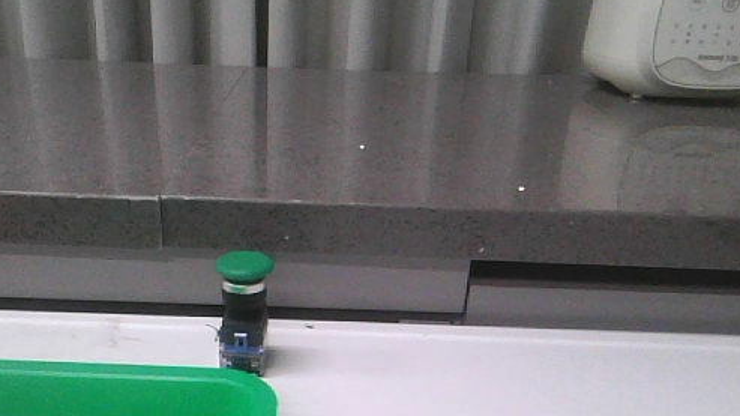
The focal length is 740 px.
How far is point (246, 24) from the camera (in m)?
0.999
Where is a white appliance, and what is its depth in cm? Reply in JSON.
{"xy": [686, 30], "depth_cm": 81.9}
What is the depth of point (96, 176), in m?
0.563
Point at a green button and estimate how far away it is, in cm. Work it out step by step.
Position in the image: (243, 311)
Edge pixels: (222, 313), (267, 313)
Size in pixels = 267 - 222 = 45 px
True size ≈ 2.9 cm
Distance = focal length · true size / size in pixels = 740 · 2.9 / 45 = 47.7 cm
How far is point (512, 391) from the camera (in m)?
0.481
